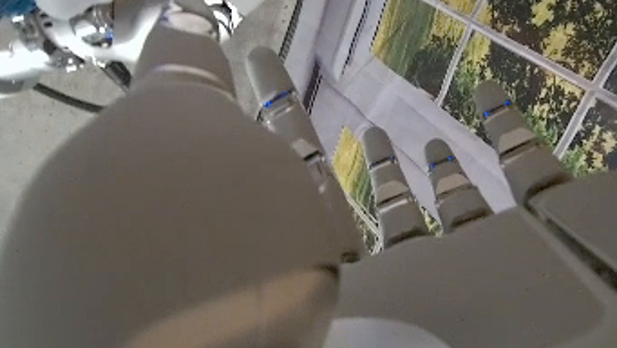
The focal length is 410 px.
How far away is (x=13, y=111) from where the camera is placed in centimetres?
91.0

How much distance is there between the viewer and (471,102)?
55.6 cm

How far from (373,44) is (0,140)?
783 millimetres

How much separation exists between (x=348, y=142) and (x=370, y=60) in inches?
6.19

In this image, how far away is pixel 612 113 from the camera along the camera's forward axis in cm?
40.1

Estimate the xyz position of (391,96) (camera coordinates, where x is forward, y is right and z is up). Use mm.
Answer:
(692, 149, 125)

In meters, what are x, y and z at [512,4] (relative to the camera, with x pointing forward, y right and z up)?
(0.489, 0.271, 0.206)

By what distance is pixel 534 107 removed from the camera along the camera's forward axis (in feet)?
1.56

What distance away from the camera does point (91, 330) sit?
0.05 meters

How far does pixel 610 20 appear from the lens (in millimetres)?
394

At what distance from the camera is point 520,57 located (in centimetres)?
48.7

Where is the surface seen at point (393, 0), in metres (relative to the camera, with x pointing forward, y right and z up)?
(0.671, 0.150, 0.276)

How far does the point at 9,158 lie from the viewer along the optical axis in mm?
954

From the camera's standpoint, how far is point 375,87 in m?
0.73
